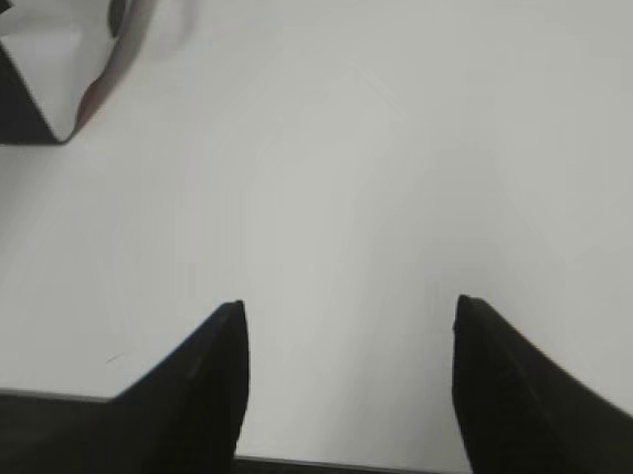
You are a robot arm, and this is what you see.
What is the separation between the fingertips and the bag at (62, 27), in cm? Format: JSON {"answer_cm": 37.7}
